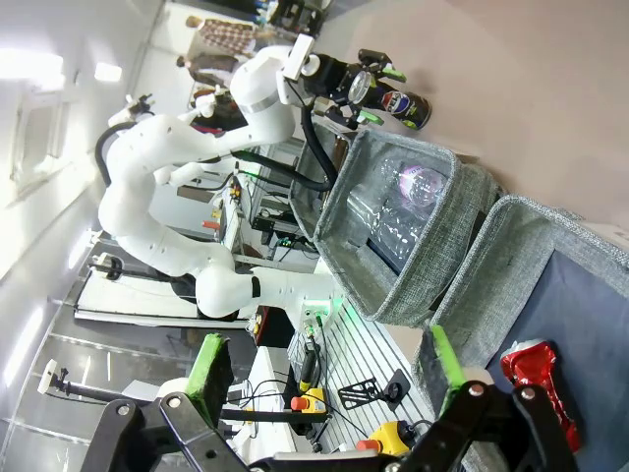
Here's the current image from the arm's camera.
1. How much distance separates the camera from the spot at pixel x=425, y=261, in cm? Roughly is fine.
38
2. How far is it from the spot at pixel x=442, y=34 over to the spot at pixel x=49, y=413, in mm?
3897
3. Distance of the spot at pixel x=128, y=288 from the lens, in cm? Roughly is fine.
358
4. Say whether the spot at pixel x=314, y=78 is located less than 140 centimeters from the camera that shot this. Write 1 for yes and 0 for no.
1
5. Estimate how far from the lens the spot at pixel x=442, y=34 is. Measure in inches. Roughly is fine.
21
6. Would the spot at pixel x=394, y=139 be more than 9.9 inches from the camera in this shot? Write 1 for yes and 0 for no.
1
